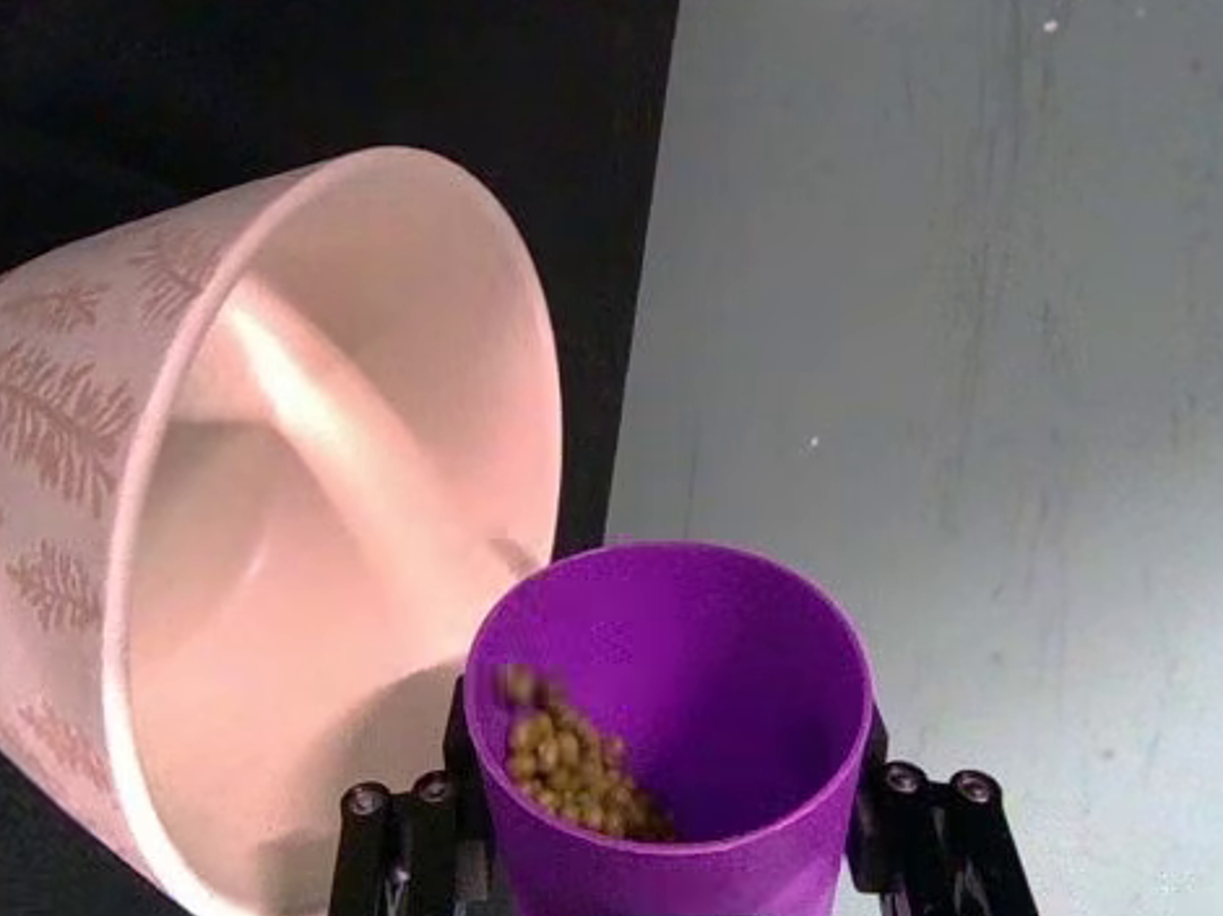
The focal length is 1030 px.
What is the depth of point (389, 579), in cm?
24.4
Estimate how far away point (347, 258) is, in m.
0.216
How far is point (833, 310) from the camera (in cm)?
75.8
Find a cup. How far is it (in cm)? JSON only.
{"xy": [212, 485], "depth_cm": 23.3}
